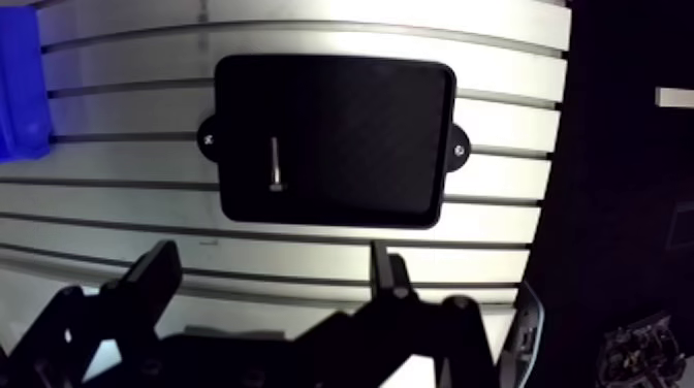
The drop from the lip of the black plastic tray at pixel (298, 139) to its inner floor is 0.4 in.
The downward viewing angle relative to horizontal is 68°.
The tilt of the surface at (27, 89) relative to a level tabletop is 88°.
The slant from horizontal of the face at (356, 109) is 1°.
